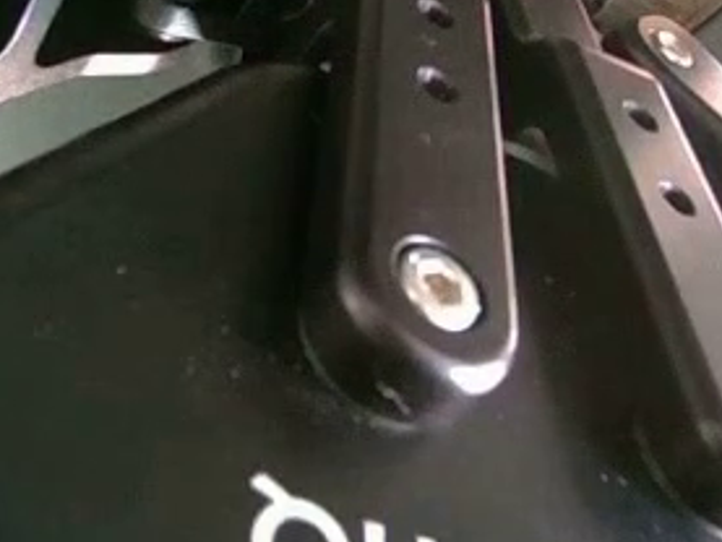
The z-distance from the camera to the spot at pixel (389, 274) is 6.3 centimetres.
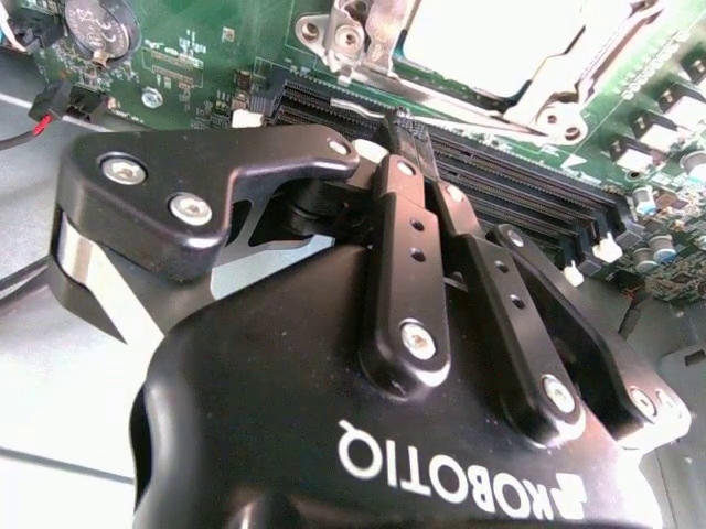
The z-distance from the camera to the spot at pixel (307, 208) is 10.5 centimetres.
